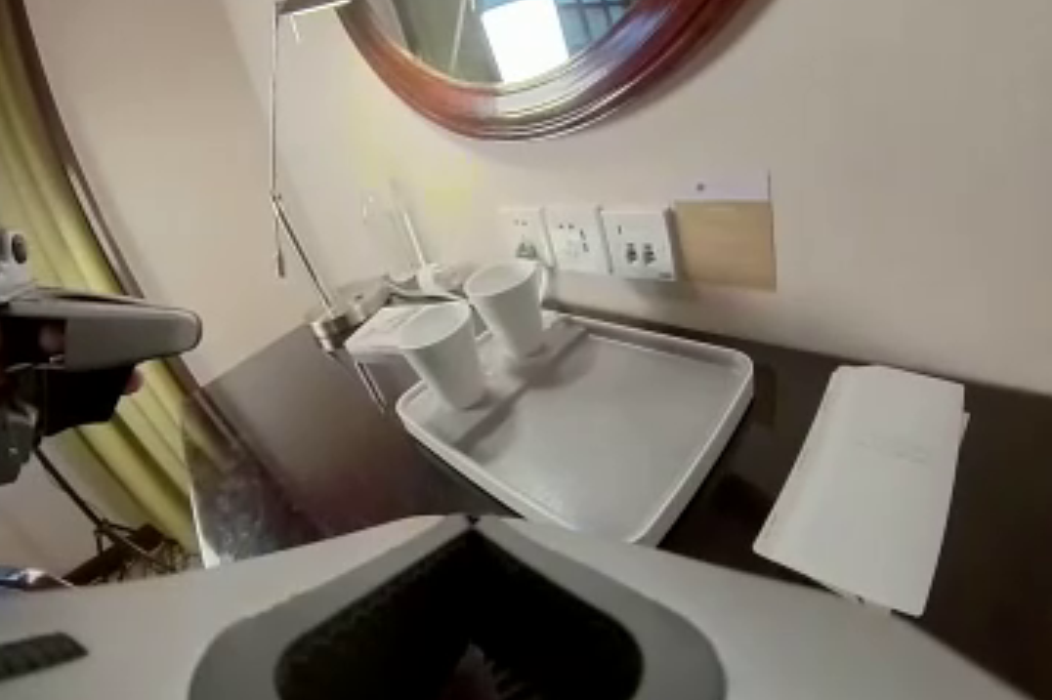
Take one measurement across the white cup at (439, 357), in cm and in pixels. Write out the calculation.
Actual size ≈ 11.0 cm
Edges: (430, 305), (448, 406)
Apparent size = √((448 − 430)² + (406 − 305)²) = 103 px
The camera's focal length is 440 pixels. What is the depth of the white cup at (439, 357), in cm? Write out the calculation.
Distance from the camera = focal length × actual size / apparent size = 440 × 11.0 / 103 = 47.0 cm
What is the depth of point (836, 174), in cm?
29.8
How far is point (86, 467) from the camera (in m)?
1.163
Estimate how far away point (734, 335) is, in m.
0.444
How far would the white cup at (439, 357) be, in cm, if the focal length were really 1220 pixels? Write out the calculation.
Distance from the camera = focal length × actual size / apparent size = 1220 × 11.0 / 103 = 130.3 cm
